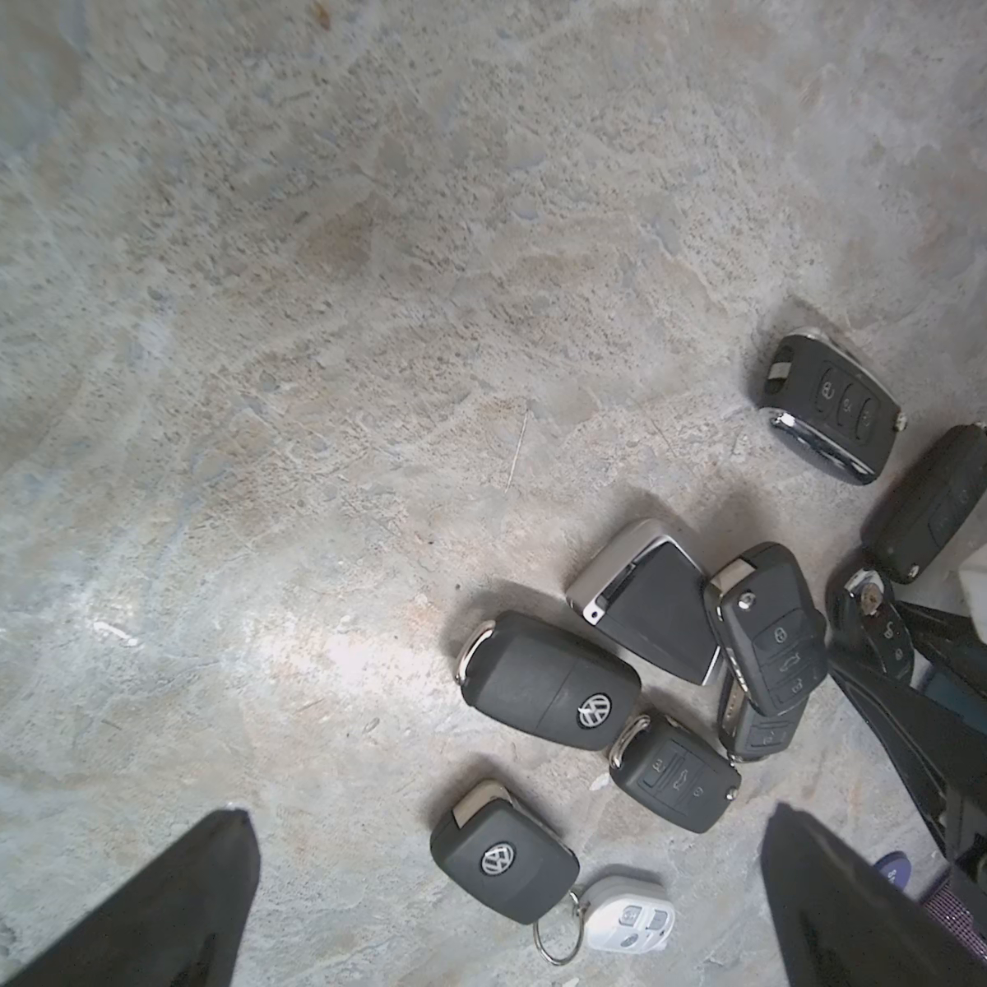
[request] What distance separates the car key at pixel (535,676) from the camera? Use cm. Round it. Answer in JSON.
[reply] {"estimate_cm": 17}
